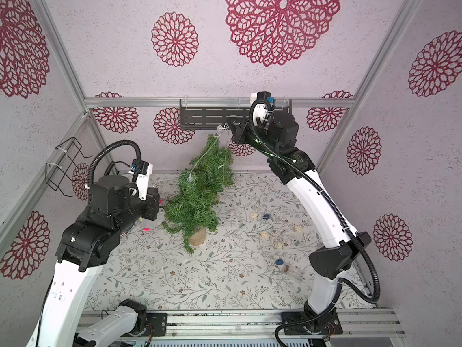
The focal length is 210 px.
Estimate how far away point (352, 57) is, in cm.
82.7
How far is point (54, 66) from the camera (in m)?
0.787
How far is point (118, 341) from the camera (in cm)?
72.7
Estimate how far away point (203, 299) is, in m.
0.810
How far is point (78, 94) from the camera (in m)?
0.898
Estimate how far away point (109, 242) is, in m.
0.395
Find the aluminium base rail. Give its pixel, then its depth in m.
(256, 325), 0.763 m
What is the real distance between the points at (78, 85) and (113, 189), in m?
0.734
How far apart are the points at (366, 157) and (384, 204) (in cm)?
21.5
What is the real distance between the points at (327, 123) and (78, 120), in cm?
114.8
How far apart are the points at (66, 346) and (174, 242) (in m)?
0.599
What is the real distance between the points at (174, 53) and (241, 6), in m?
0.274
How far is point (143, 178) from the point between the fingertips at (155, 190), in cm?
11.0
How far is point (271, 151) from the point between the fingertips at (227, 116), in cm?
19.5
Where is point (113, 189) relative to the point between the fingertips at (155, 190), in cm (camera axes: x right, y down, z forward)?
-2.6, 0.1, -22.1
